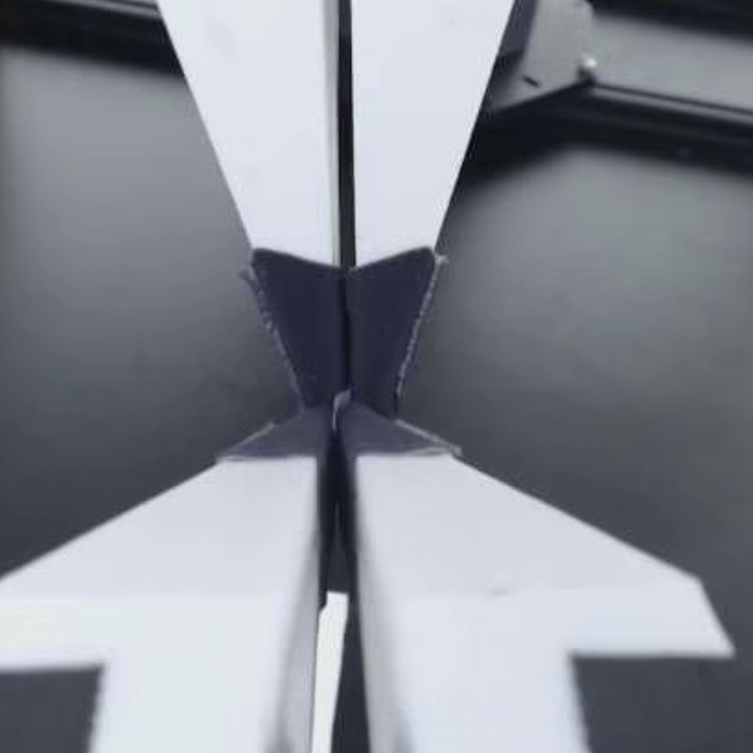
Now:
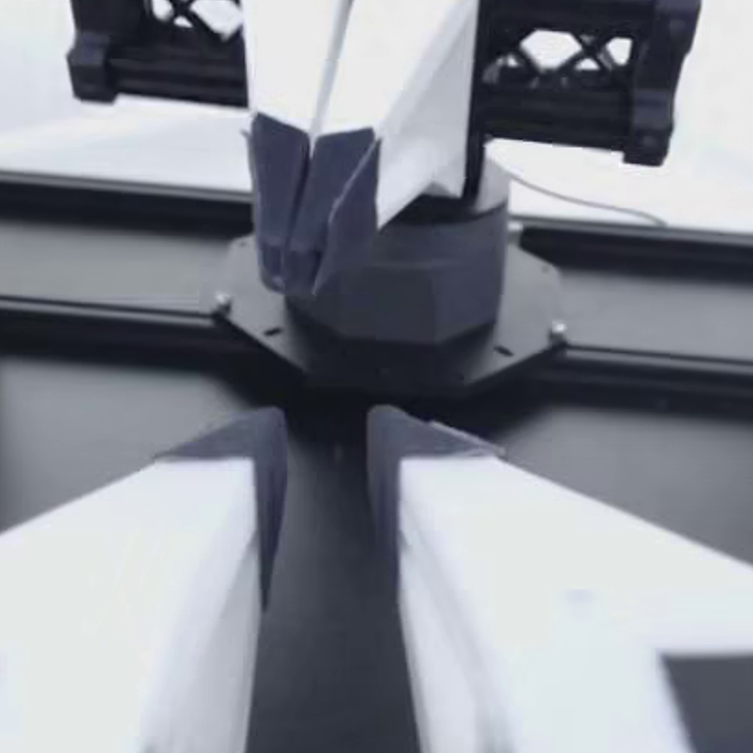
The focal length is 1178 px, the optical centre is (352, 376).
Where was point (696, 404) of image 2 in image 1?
[719, 155]
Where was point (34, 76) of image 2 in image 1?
out of view
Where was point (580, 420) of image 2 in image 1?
[601, 161]
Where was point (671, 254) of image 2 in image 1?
[706, 4]
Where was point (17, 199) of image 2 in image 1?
out of view
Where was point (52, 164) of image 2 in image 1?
out of view
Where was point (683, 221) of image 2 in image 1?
out of view
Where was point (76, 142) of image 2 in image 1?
out of view
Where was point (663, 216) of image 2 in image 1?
out of view
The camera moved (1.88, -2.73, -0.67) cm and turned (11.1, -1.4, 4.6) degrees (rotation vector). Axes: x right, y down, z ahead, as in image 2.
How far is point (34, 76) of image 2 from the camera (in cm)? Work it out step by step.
Same point in image 1: out of view, so can't triangulate
Estimated depth ≈ 89.2 cm
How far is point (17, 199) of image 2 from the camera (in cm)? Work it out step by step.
Same point in image 1: out of view, so can't triangulate
Estimated depth ≈ 79.6 cm
